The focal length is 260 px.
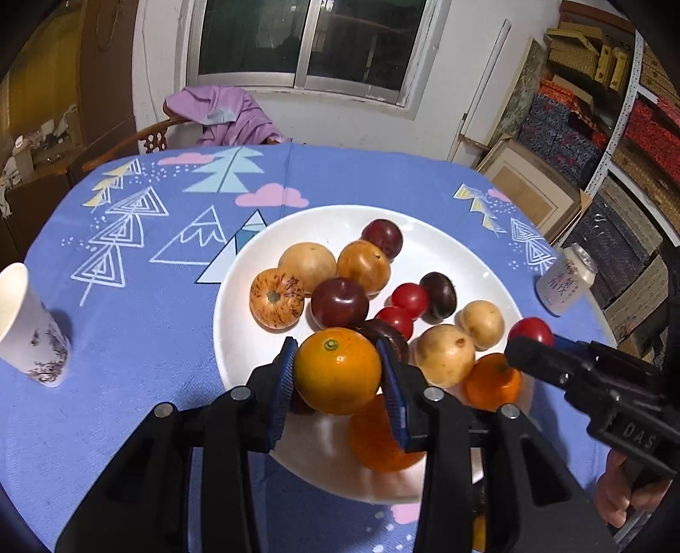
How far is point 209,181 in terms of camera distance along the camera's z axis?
0.300 metres

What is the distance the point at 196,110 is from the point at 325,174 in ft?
2.387

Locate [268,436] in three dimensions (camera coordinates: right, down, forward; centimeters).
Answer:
(-2.0, 4.5, 6.4)

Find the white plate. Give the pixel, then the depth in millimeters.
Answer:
(340,221), 251 millimeters

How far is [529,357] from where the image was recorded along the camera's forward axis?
0.103 metres

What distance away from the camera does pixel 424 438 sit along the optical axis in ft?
0.208

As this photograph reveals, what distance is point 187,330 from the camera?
17.3 cm

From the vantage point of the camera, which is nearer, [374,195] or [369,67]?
[374,195]

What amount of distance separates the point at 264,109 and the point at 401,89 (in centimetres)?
70.2

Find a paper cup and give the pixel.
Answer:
(25, 327)

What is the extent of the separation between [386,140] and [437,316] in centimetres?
125.0

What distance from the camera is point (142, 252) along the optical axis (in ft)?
0.688

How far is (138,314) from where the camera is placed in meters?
0.169

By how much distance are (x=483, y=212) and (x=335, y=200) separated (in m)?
0.263

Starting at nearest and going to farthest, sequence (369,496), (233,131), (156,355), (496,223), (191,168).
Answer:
(369,496) → (156,355) → (191,168) → (496,223) → (233,131)

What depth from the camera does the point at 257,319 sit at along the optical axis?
179 millimetres

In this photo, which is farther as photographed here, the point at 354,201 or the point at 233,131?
the point at 233,131

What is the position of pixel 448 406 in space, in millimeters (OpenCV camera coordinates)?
(35, 39, 70)

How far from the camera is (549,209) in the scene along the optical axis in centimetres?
85.7
